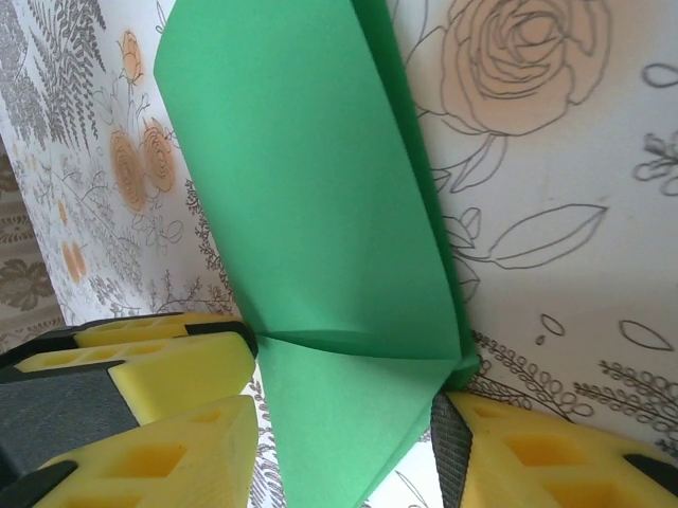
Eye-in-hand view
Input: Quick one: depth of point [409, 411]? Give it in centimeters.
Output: around 9.9 cm
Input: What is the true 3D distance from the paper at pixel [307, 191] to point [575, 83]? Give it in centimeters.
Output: around 6.2 cm
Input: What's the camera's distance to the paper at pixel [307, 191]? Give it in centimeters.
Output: around 10.4 cm
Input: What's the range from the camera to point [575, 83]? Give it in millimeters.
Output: around 59 mm
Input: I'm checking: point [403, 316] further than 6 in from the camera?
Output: no
